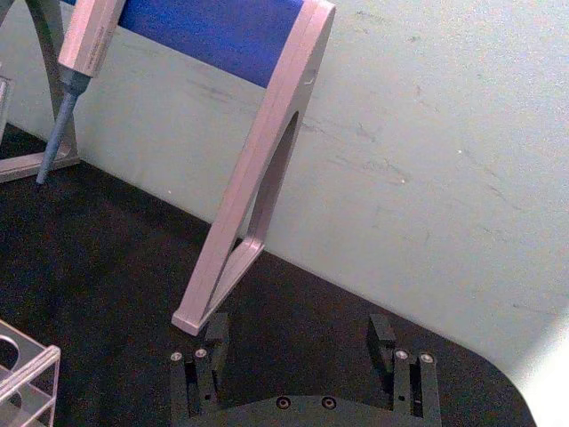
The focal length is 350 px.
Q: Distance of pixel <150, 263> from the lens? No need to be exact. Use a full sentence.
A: Pixel <150, 263> is at a depth of 353mm.
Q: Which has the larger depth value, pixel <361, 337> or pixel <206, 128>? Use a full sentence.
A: Depth comparison of pixel <361, 337> and pixel <206, 128>: the farther is pixel <206, 128>.
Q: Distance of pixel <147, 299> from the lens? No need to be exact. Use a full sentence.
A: Pixel <147, 299> appears at a camera distance of 311mm.
